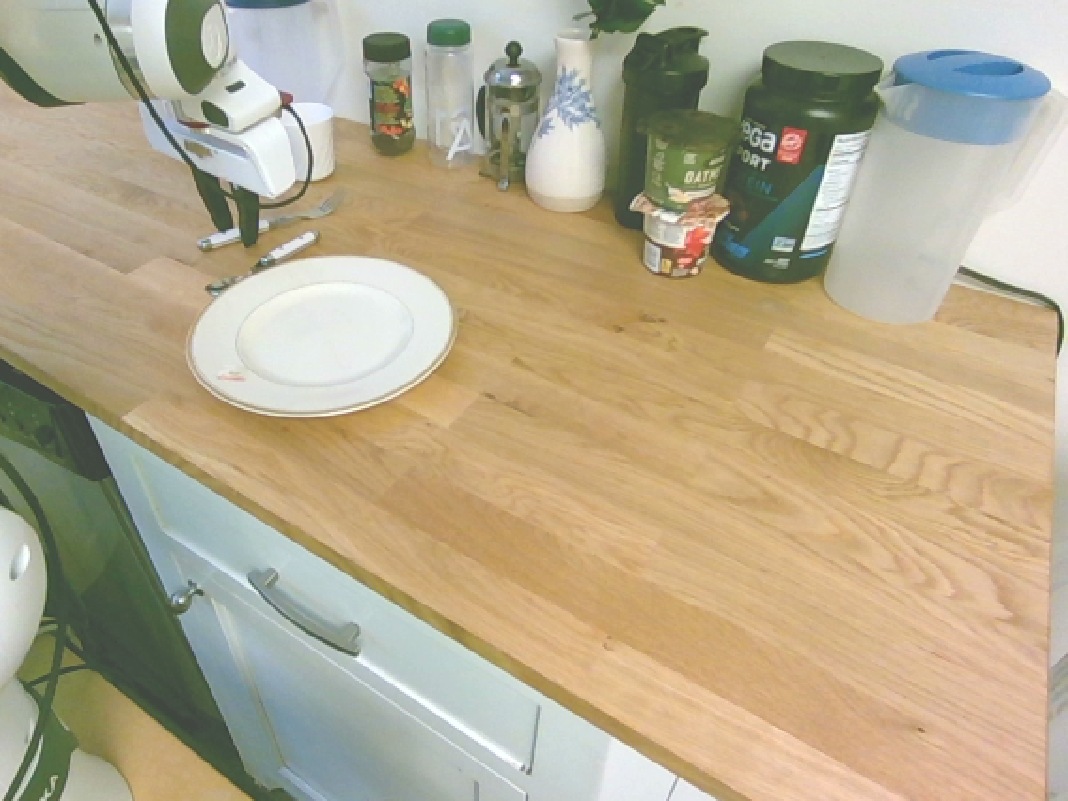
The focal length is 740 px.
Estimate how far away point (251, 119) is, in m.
0.710
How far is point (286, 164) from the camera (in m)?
0.756
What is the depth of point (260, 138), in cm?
72.4
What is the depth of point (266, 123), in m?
0.732
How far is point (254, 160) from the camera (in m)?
0.729
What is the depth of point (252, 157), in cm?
72.7
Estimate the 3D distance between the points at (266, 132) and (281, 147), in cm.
2.2
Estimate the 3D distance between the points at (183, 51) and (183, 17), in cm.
2.6
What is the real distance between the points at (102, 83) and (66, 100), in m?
0.047
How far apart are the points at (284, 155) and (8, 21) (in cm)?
25.6
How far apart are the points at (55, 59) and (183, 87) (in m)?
0.096
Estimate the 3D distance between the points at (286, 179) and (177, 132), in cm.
13.9
